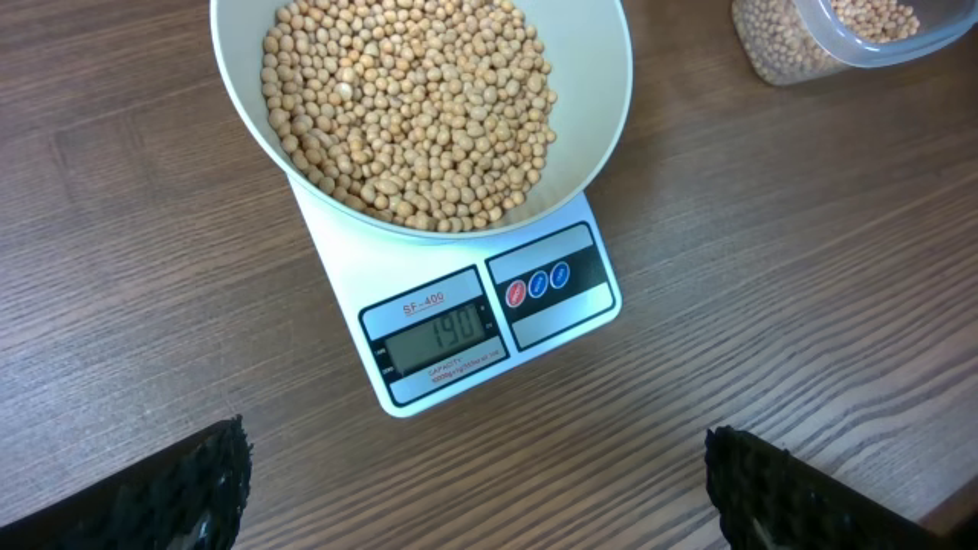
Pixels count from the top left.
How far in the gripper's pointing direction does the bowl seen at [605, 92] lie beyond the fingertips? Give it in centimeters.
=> Estimated 16.8 cm.
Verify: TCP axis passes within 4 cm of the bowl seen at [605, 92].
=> nope
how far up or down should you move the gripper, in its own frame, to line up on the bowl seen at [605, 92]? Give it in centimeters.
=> Move 4.8 cm up.
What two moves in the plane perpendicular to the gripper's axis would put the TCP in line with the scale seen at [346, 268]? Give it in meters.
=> Shift 0.074 m left and 0.037 m down.
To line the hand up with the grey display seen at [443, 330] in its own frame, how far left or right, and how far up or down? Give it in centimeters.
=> Shift 2.5 cm left and 7.1 cm down.
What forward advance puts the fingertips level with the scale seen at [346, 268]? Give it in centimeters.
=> That'd be 15.9 cm.
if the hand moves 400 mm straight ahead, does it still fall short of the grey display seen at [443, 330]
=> nope
